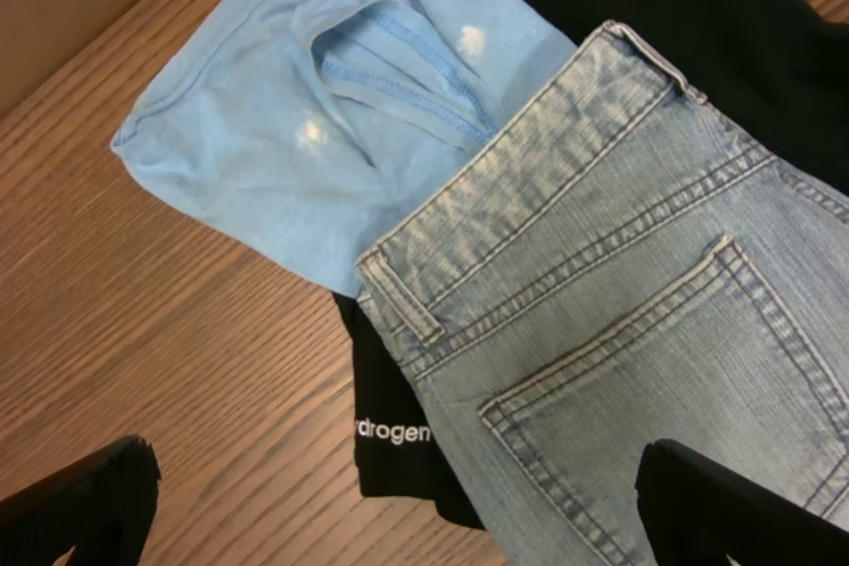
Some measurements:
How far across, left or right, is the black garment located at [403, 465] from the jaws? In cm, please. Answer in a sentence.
My estimate is 0.3 cm right.
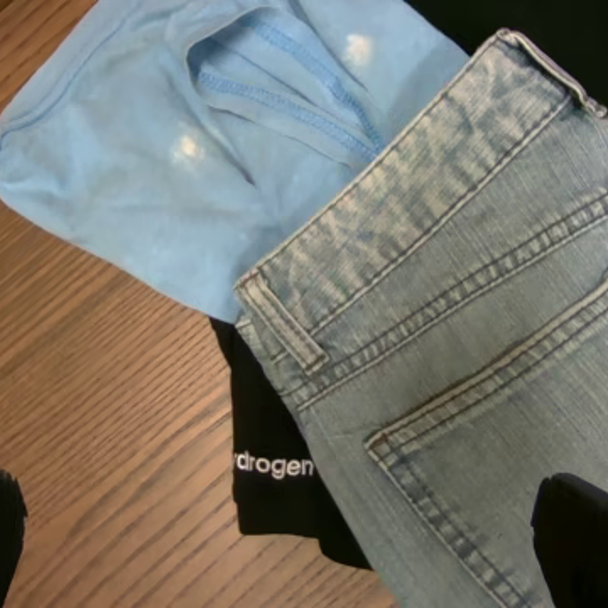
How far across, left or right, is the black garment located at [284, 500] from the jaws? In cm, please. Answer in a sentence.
My estimate is 0.3 cm right.
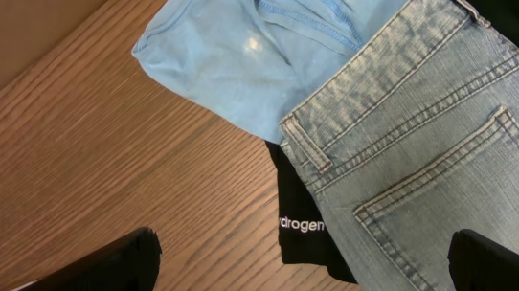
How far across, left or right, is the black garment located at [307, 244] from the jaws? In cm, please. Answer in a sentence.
My estimate is 0.3 cm right.
